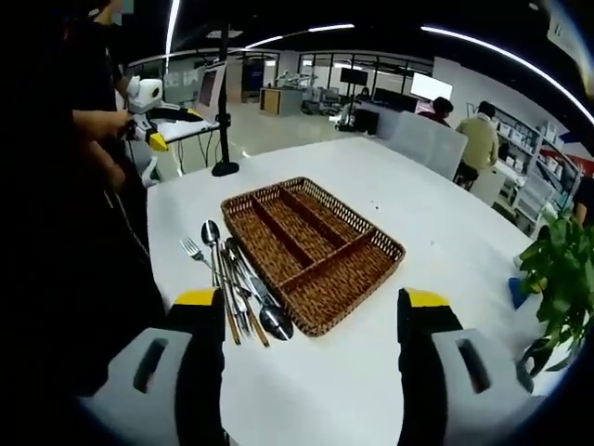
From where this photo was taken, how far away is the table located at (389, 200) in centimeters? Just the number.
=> 60.4
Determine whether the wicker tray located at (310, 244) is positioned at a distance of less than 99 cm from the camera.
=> Yes
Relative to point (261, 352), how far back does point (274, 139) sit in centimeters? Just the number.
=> 307.9
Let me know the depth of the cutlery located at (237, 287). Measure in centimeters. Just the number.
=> 31.8
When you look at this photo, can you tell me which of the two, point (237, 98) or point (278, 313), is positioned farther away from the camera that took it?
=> point (237, 98)
